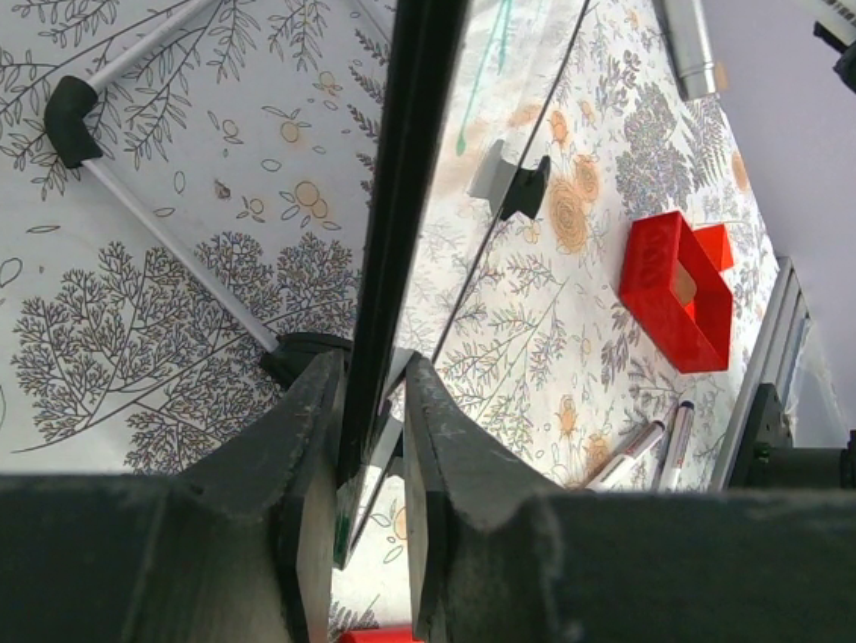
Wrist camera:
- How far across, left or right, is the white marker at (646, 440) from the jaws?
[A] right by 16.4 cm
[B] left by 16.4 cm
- [A] right by 16.4 cm
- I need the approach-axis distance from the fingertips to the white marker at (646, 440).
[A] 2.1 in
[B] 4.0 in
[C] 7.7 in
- [B] 4.0 in
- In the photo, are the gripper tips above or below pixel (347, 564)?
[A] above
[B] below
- [A] above
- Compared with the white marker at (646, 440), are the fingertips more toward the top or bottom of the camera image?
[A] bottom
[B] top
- [B] top
